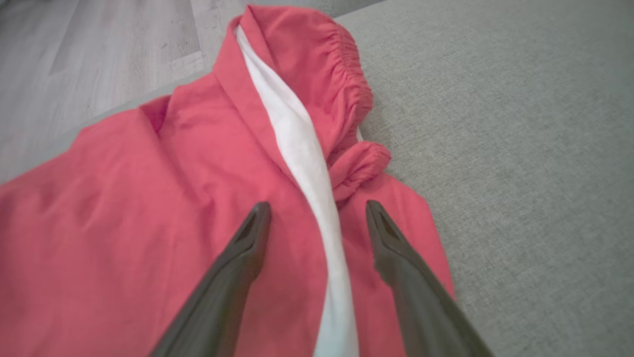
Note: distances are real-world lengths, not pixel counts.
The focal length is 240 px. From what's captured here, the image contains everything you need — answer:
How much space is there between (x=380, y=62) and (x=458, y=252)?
0.524 feet

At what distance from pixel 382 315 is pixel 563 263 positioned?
0.101 meters

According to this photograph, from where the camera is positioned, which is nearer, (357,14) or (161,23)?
(357,14)

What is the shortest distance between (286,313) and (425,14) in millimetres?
286

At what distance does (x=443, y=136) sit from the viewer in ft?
0.512

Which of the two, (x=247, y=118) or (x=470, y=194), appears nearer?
(x=247, y=118)

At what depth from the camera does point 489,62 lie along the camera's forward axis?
0.595 feet

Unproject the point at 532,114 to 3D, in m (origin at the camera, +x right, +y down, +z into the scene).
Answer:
(0.142, -0.049, 0.154)

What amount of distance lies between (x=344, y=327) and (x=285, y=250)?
36 millimetres

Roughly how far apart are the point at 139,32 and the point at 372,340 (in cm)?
151.7

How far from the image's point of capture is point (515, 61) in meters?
0.178

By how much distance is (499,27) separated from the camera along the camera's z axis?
201 millimetres

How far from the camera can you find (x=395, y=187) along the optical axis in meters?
0.130

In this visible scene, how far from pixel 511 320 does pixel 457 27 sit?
231mm

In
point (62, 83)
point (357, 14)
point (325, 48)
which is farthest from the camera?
point (62, 83)

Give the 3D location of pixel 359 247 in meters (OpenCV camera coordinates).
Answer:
(0.020, 0.027, 0.113)

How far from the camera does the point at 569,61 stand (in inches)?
6.72

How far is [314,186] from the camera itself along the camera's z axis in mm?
95

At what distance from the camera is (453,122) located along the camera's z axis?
0.525 feet

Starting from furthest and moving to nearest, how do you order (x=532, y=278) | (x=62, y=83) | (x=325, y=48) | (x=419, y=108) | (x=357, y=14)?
(x=62, y=83) → (x=357, y=14) → (x=419, y=108) → (x=325, y=48) → (x=532, y=278)

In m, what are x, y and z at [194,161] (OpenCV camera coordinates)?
(-0.061, -0.014, 0.119)

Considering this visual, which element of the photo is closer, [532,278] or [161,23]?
[532,278]

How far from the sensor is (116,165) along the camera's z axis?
11.2cm
